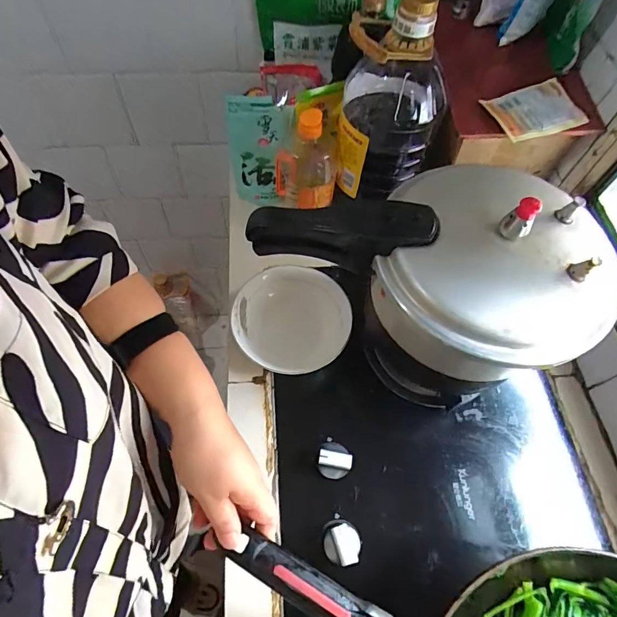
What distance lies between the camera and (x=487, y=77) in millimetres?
550

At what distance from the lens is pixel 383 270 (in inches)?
16.33

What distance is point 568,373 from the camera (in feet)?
2.02

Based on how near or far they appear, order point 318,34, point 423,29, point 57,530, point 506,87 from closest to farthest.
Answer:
point 57,530, point 423,29, point 506,87, point 318,34

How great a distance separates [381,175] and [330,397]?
33.7 centimetres

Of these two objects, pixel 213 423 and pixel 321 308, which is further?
pixel 321 308

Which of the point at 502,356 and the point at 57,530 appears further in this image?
the point at 502,356

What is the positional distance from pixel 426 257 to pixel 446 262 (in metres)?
0.02

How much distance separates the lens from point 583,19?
54.6 cm

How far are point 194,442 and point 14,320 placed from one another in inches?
6.61

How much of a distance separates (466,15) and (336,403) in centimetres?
62.4

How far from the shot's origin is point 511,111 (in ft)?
1.84

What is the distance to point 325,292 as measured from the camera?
601 millimetres

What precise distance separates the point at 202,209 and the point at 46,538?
0.90 metres

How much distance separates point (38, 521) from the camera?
0.616 ft

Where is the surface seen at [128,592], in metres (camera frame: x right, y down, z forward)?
(-0.140, 0.221, 0.303)

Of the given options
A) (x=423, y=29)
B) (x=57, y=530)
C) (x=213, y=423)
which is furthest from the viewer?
(x=423, y=29)

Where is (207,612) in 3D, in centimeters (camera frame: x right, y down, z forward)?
(-25.3, 76.0, 97.7)

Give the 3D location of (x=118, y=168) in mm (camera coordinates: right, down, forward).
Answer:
(-424, -312, 892)

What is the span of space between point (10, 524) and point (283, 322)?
43.7 centimetres

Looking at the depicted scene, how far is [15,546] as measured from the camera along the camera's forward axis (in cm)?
17.5

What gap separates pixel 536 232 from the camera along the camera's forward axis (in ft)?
1.31

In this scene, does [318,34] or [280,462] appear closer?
[280,462]
